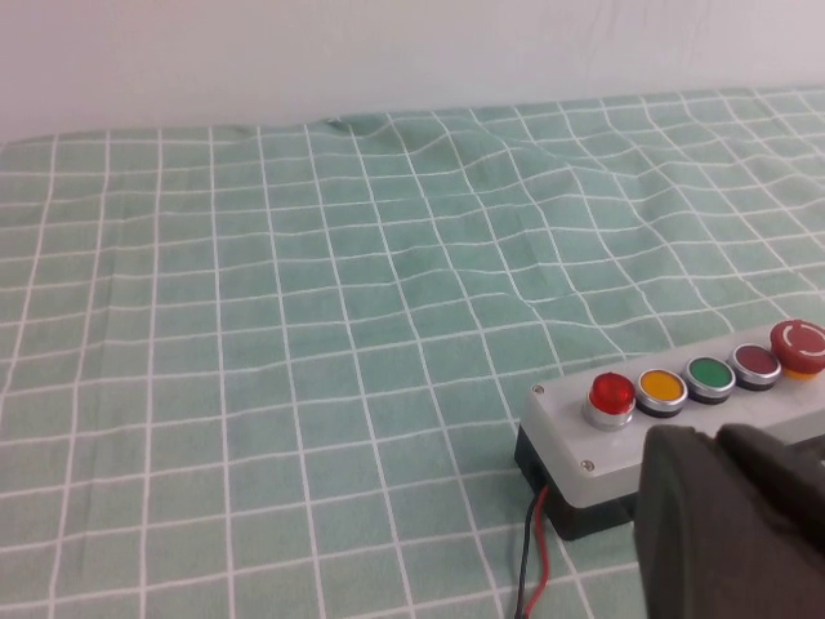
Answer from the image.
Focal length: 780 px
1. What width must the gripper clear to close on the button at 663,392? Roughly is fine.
Roughly 3 cm.
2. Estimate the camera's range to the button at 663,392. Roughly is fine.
Roughly 45 cm.
